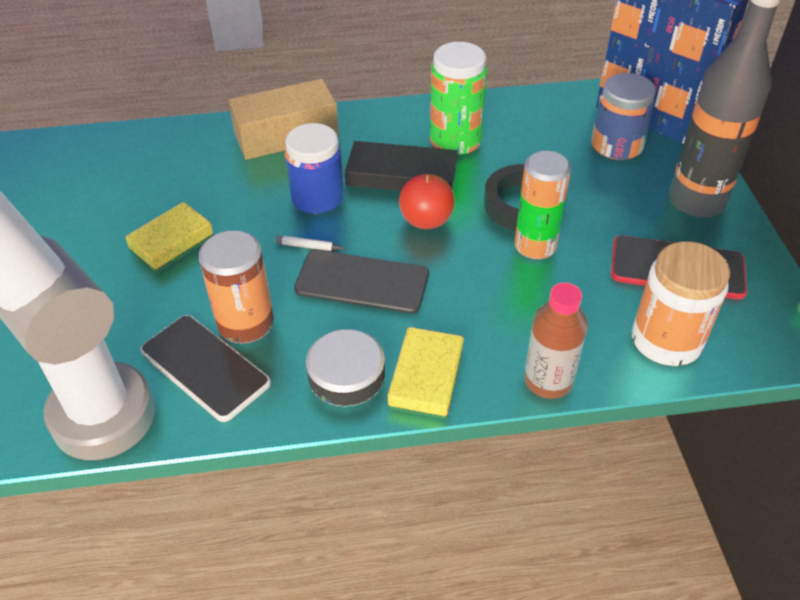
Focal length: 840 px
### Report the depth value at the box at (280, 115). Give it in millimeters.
~1160 mm

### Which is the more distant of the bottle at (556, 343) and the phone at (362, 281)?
the phone

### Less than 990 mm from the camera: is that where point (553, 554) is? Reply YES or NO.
NO

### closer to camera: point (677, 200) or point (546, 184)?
point (546, 184)

